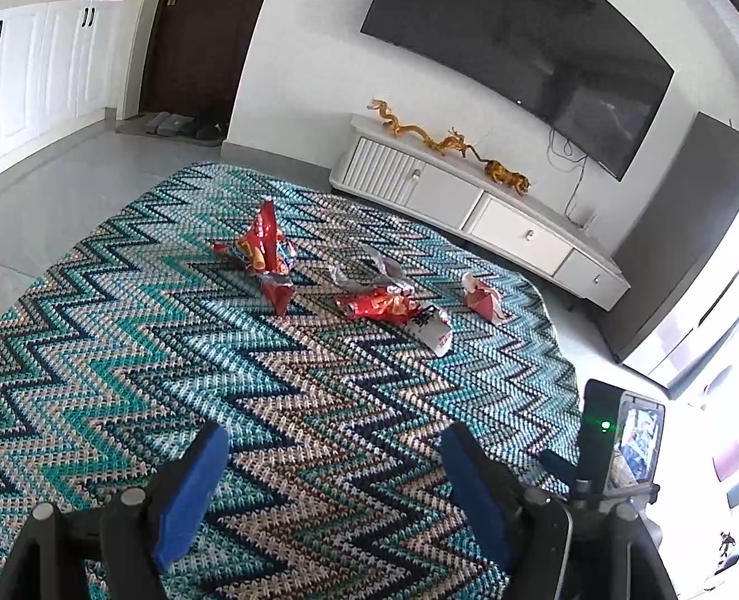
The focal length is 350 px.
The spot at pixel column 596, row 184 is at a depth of 1.61 m.
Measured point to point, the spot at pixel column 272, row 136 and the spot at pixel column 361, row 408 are 1.65 m apart.
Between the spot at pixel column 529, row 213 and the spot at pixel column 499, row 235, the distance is 0.19 m.
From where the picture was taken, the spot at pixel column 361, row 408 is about 0.24 m away.
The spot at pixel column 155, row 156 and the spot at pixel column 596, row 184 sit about 2.39 m from each other.
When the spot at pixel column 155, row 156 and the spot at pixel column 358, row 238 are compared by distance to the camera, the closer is the spot at pixel column 358, row 238.
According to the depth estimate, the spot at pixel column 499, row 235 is 1.56 m from the camera.
